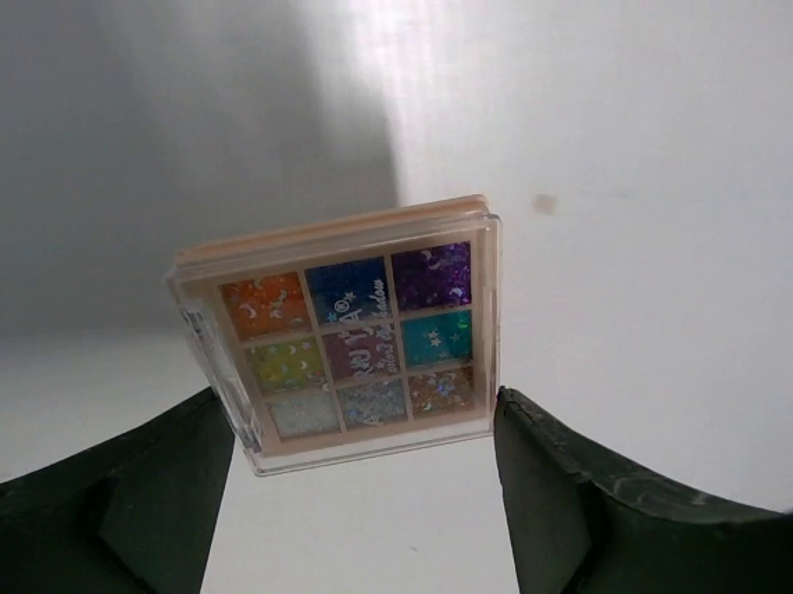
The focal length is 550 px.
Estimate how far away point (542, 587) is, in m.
0.101
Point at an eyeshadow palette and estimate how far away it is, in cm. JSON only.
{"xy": [345, 333], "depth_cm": 11.8}
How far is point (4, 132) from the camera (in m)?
0.122
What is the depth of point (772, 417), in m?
0.297
